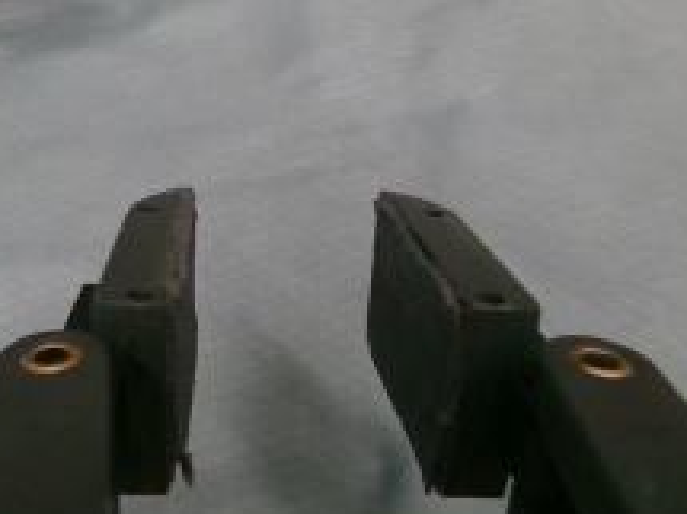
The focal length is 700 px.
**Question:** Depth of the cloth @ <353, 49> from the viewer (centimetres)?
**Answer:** about 17.3 centimetres

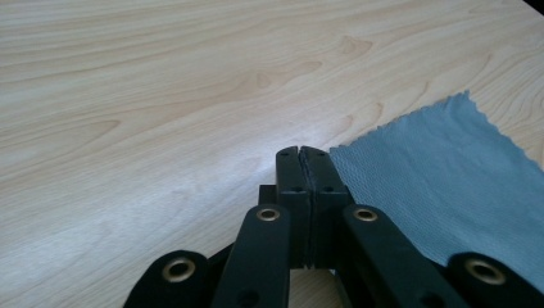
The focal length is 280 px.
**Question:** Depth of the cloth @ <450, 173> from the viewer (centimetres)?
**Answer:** about 20.7 centimetres

